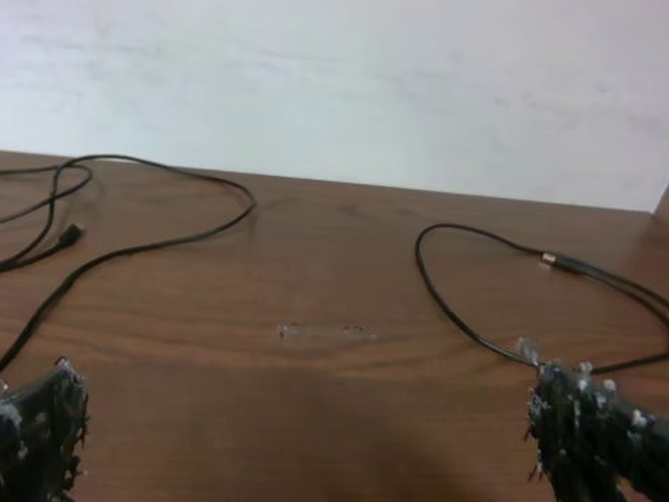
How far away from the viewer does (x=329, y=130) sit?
1.908 ft

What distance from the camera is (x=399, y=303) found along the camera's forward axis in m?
0.413

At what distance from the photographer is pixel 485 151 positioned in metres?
0.618

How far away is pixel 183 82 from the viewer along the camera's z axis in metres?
0.536

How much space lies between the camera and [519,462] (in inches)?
11.48

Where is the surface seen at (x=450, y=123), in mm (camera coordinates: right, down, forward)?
(148, -164, 594)

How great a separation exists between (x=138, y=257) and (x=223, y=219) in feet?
0.367

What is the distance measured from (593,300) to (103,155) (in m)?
0.593

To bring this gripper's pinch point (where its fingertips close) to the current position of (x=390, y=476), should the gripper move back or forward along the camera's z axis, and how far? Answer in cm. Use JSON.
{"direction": "forward", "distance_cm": 17.3}

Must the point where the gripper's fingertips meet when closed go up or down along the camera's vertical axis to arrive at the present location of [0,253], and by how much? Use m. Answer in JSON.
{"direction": "up", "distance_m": 0.033}

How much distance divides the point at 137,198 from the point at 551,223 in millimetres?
520

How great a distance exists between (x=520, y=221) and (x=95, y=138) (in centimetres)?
56.0

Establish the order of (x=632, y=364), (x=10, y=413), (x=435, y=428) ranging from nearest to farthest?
(x=10, y=413) < (x=435, y=428) < (x=632, y=364)

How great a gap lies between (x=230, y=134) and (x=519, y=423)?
0.450 m

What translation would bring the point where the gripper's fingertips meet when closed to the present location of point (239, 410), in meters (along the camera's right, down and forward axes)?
(-0.054, 0.068, 0.193)

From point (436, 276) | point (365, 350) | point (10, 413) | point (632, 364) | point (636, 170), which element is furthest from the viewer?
point (636, 170)

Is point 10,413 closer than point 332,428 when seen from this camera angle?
Yes

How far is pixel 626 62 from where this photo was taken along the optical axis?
580mm

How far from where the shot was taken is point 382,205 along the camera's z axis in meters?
0.583

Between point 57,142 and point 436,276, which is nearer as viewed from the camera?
point 436,276

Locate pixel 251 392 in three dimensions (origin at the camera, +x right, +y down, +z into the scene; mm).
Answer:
(-56, 95, 301)

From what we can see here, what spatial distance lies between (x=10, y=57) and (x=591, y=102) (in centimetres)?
71.9

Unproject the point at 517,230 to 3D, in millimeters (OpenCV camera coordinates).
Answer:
(225, -25, 579)

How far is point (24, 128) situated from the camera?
1.782 feet

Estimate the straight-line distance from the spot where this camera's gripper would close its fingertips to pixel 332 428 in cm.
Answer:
20.9

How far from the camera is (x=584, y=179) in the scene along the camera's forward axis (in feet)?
2.145
